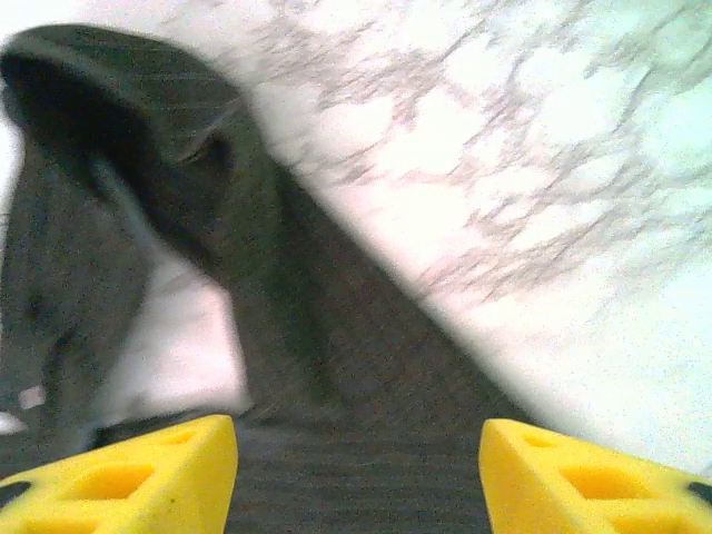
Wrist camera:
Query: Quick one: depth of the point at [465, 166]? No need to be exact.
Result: Somewhere near 0.18 metres.
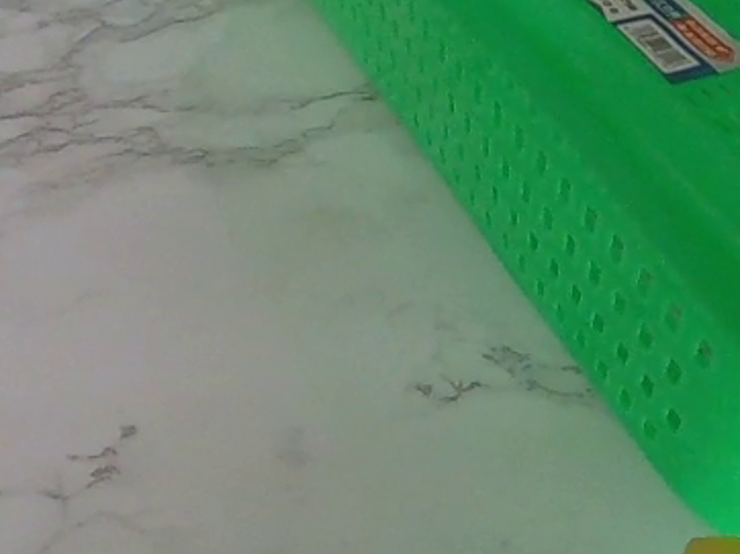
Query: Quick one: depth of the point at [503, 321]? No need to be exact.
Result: Somewhere near 0.20 metres.
